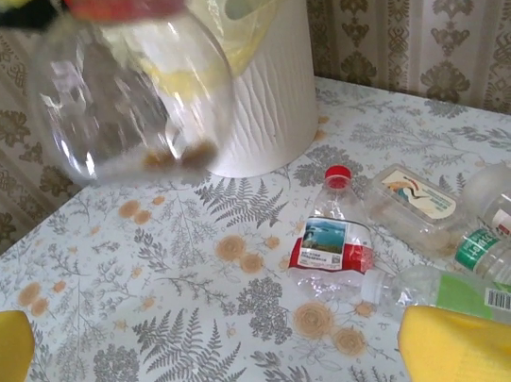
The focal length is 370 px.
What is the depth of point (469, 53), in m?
0.495
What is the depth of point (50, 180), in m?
0.739
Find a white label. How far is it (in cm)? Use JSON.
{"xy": [497, 300], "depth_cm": 29.9}
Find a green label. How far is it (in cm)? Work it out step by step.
Location: (476, 244)
Edge pixels: (461, 263), (488, 232)
Apparent span = √((488 − 461)² + (263 − 232)²) = 41 px
Actual span ≈ 3.9 cm
Distance = focal length × actual span / apparent span = 370 × 3.9 / 41 = 35.2 cm
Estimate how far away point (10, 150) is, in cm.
67.1
